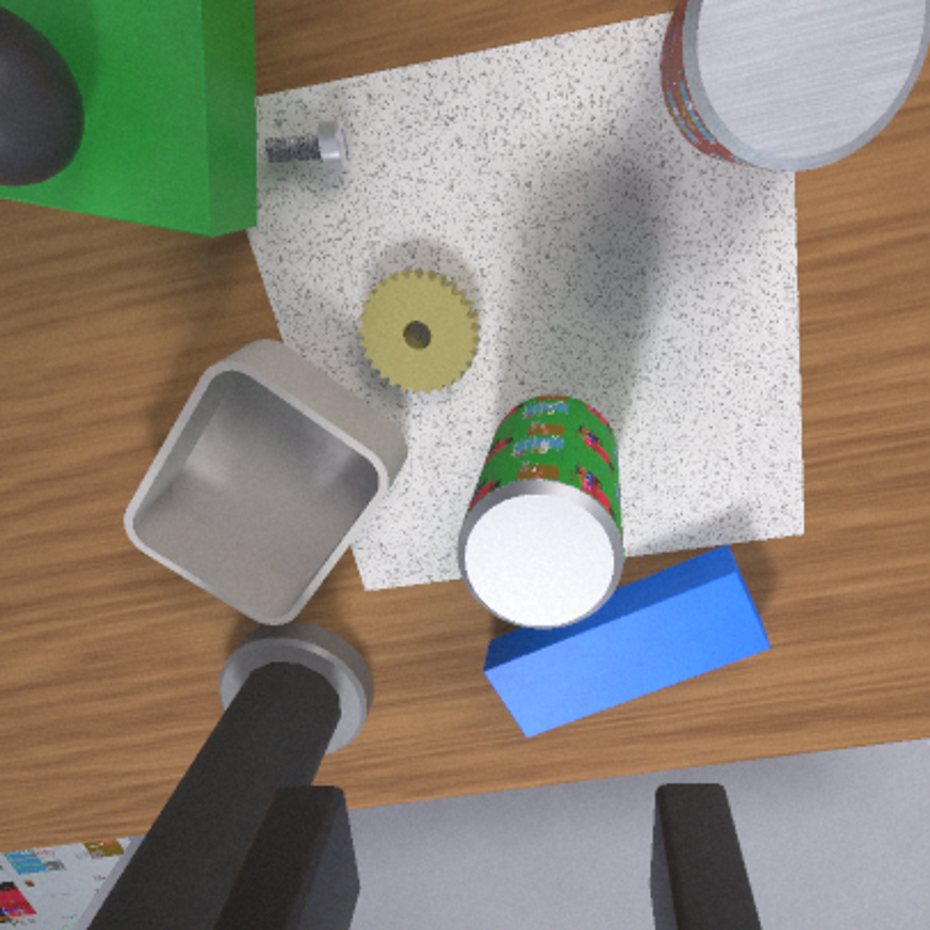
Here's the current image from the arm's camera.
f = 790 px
Which is nearer the gripper, the can located at x=798, y=42 or point x=234, y=195?
(1) the can located at x=798, y=42
(2) point x=234, y=195
Answer: (1)
How should the TCP move vertically in its camera image, up or down, to point straight at the gear located at x=397, y=340?
(1) down
(2) up
Answer: (2)
What forward advance puts the fingertips level with the gear located at x=397, y=340?
(1) 486 mm
(2) 288 mm
Answer: (2)
How far must the end effector travel sideways and vertically to aim directly at point x=24, y=143?
(1) right 171 mm, up 105 mm
(2) right 171 mm, down 105 mm
(3) left 171 mm, up 105 mm
(4) left 171 mm, down 105 mm
Answer: (3)
Which way is the box located at x=131, y=65 from the fingertips, left or right, and how far?
(1) right 149 mm
(2) left 149 mm
Answer: (2)
What is the separation between the fingertips and the block located at x=628, y=644?
(1) 306 mm
(2) 668 mm
(3) 140 mm
(4) 1457 mm
Answer: (1)
What lateral and vertical jog brings the TCP onto the line toward the bolt located at x=314, y=147?
(1) right 95 mm, down 105 mm
(2) left 95 mm, down 105 mm
(3) left 95 mm, up 105 mm
(4) right 95 mm, up 105 mm
Answer: (3)
